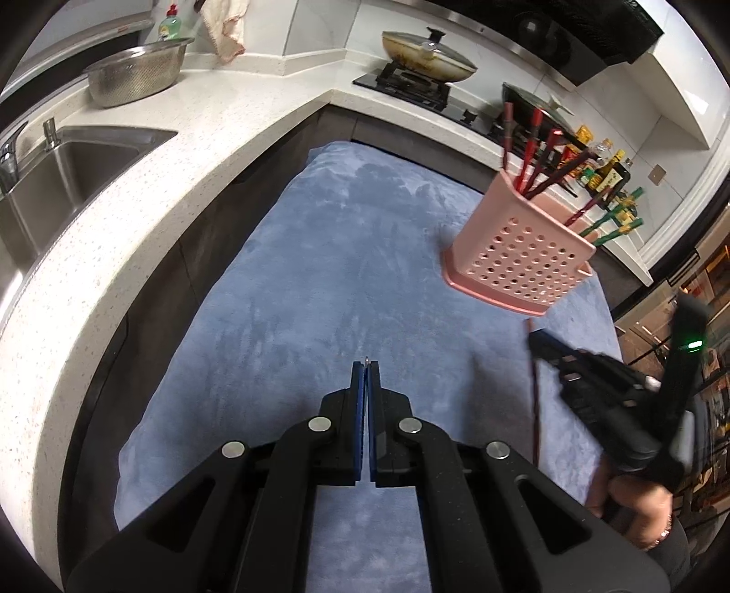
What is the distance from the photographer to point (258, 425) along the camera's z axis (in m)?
0.193

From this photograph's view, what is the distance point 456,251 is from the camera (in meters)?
0.325

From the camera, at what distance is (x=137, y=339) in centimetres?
21.0

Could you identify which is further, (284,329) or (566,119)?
(566,119)

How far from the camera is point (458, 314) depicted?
313 mm

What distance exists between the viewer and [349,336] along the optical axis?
10.21 inches

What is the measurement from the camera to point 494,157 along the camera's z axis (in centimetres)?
57.3

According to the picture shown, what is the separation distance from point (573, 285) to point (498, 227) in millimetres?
164

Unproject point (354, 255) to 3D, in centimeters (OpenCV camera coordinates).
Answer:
(-1.3, -4.6, 31.6)

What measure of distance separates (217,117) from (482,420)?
0.524m

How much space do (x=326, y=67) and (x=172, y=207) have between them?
30.73 inches

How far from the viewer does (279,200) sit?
0.341 meters

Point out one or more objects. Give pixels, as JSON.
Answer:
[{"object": "white bench", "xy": [114, 227]}]

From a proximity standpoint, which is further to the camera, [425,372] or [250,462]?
[425,372]

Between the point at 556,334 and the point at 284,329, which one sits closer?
the point at 284,329

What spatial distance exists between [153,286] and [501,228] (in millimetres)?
359

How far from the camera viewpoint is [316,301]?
27.0cm

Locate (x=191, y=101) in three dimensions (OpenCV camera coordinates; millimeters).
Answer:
(-308, -346, 334)
